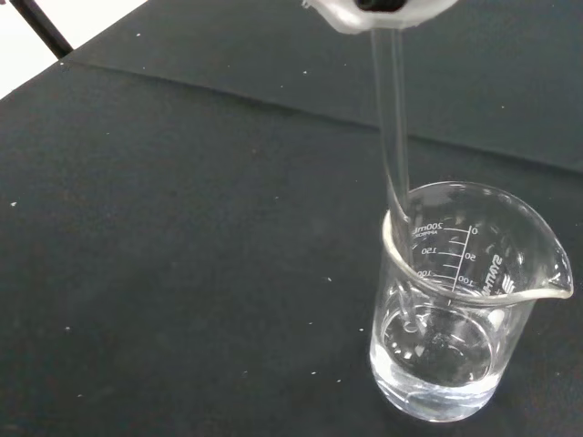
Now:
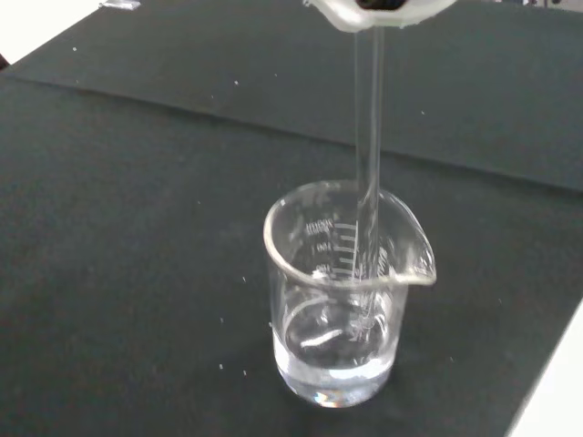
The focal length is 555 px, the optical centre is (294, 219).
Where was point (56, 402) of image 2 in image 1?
[148, 403]
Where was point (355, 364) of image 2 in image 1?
[470, 380]
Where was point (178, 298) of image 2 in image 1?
[264, 297]
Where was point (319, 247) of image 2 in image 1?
[423, 250]
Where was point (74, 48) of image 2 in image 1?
[137, 34]
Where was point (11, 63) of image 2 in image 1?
[74, 48]
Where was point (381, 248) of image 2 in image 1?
[495, 255]
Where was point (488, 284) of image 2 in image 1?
out of view
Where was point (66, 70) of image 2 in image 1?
[131, 57]
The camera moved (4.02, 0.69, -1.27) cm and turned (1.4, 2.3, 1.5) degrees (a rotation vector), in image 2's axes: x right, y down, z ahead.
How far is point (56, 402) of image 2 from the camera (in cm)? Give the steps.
In image 1: (148, 403)
Lens distortion: small
With the camera's turn undone = (148, 403) rotated by (-1.4, -2.3, -1.5) degrees = (128, 425)
Parallax in x = 128 - 56 = 72 px
Pixels from centre = 128 - 294 = -166 px
Depth = (focal length * move right - pixels from centre * move ahead) / parallax = (555 * 4.02 - (-166) * (-1.27)) / 72 = (2231.1 - 210.82) / 72 = 2020.28 / 72 = 28.1 cm
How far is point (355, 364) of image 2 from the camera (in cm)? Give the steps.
In image 1: (470, 380)
Lens distortion: small
With the camera's turn undone = (470, 380) rotated by (-1.4, -2.3, -1.5) degrees = (451, 388)
Parallax in x = 451 - 355 = 96 px
Pixels from centre = 451 - 294 = 157 px
Depth = (focal length * move right - pixels from centre * move ahead) / parallax = (555 * 4.02 - 157 * (-1.27)) / 96 = (2231.1 - (-199.39)) / 96 = 2430.49 / 96 = 25.3 cm
